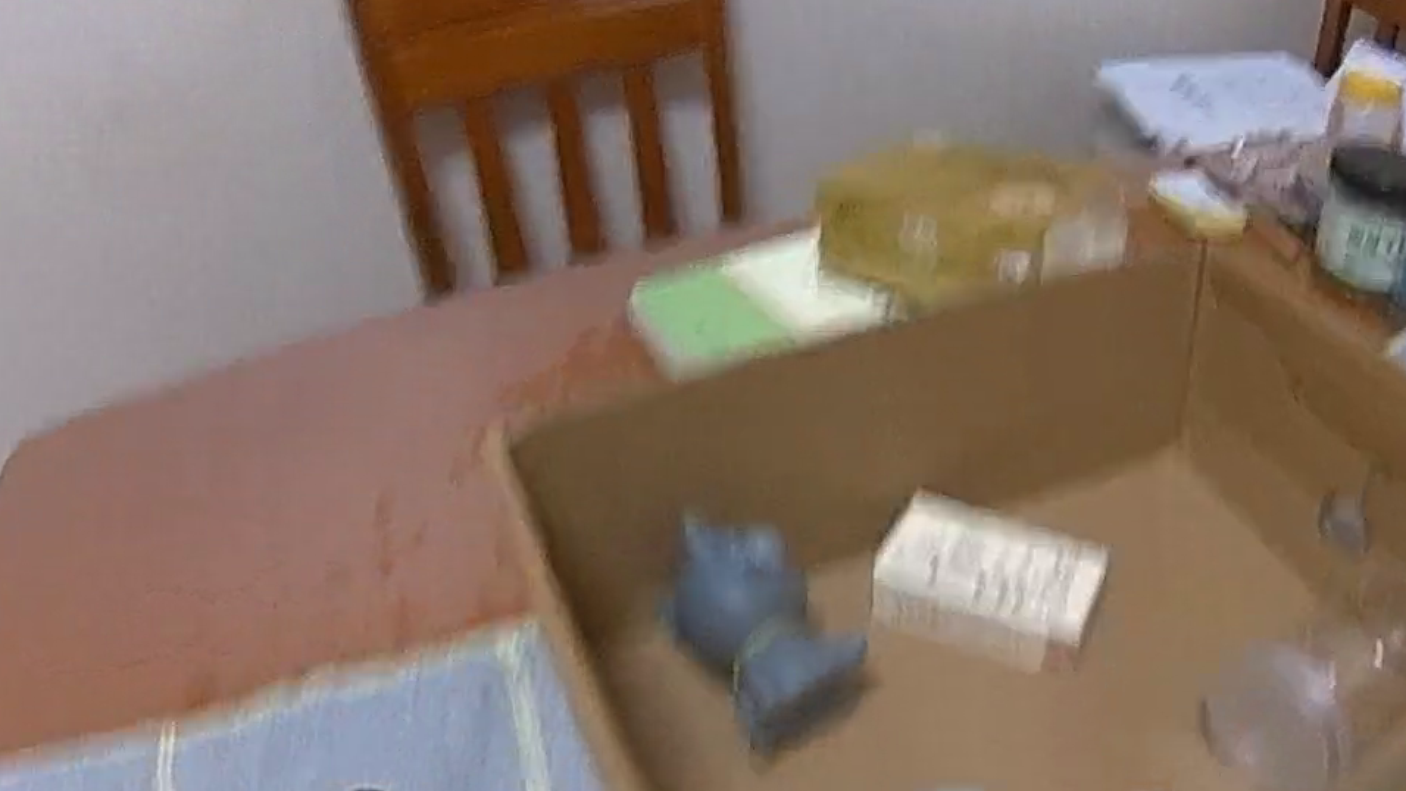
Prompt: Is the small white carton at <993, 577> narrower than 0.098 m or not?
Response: Yes.

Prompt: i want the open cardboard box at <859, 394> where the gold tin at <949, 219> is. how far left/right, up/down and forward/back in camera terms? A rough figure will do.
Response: Right: 0.05 m, up: 0.10 m and forward: 0.11 m.

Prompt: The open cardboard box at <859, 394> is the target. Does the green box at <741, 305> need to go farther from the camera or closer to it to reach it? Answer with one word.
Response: Closer.

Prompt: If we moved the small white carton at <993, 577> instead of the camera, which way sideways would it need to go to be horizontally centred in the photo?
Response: Left.

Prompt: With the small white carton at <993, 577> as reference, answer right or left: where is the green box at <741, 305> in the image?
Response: Left.

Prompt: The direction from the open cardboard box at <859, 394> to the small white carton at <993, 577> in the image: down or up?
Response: Down.

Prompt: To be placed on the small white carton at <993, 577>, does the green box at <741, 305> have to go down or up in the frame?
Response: Down.

